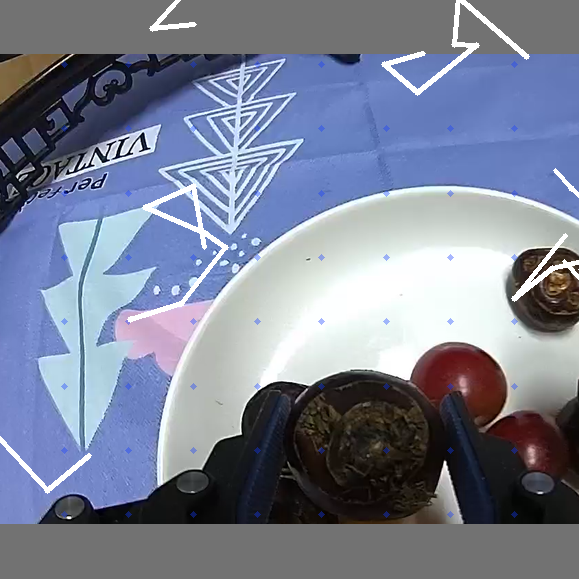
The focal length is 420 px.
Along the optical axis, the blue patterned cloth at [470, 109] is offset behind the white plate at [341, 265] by 6.4 cm.
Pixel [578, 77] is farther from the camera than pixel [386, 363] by 7.7 cm.
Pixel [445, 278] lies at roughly 20.0 cm from the camera.
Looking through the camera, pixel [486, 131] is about 25.7 cm away.
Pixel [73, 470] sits 20.3 cm from the camera.
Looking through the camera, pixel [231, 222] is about 25.8 cm away.
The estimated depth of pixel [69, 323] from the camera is 24.7 cm.
